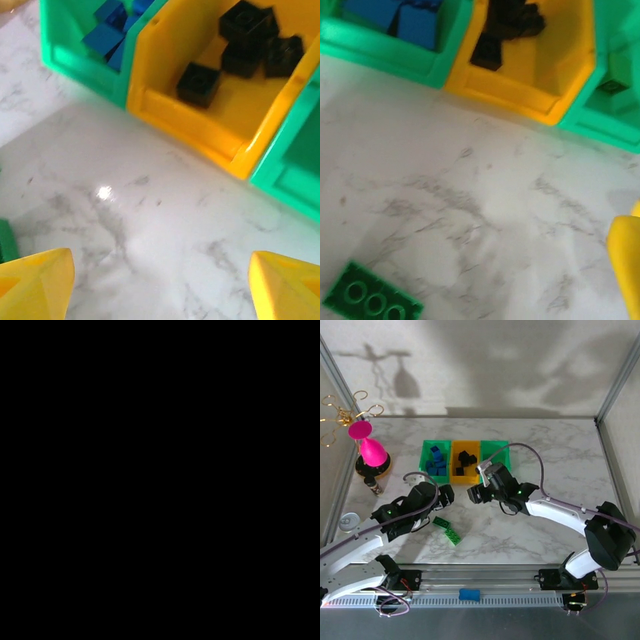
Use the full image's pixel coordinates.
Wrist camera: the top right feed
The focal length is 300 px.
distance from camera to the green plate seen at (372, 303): 0.202 meters
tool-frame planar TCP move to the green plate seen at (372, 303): left 0.059 meters; down 0.126 meters
